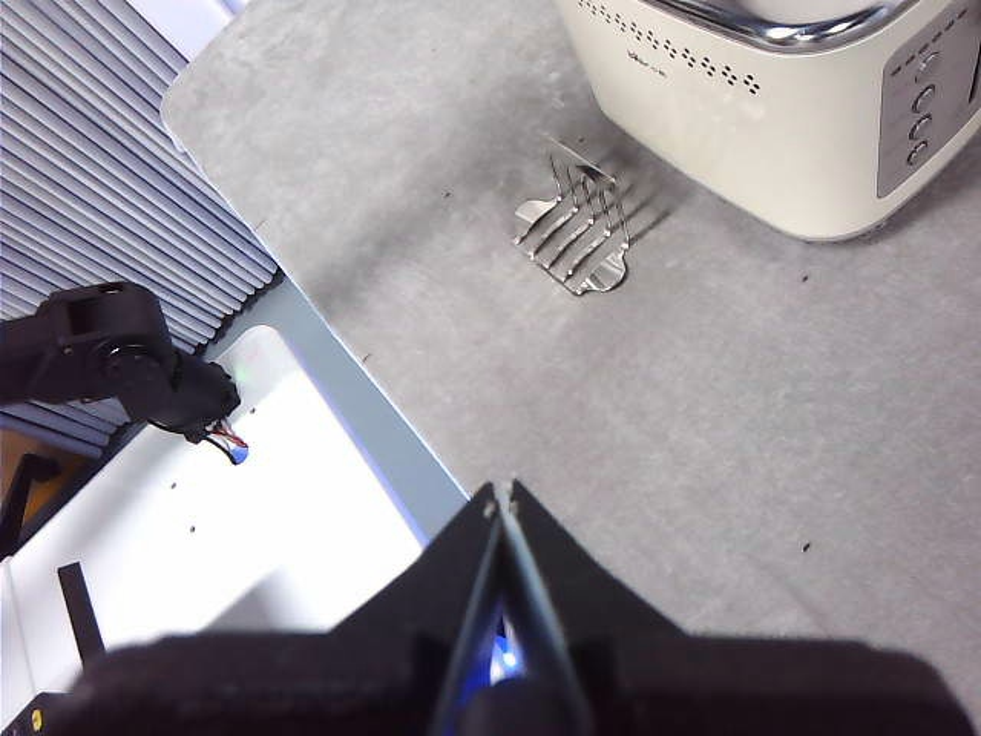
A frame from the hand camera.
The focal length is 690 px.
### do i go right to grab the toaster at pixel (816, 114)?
yes

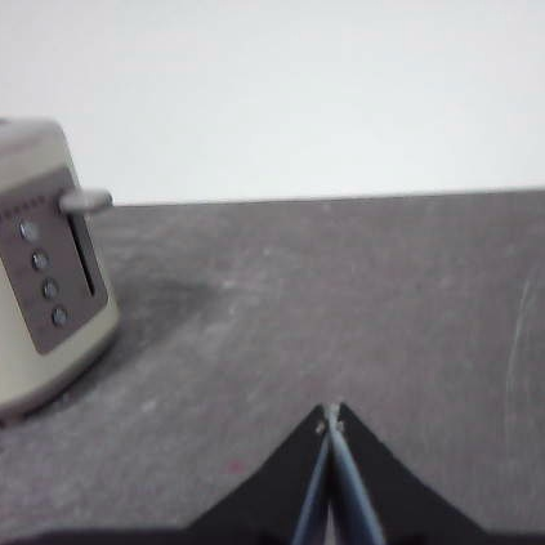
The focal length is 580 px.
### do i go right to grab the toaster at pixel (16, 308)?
no

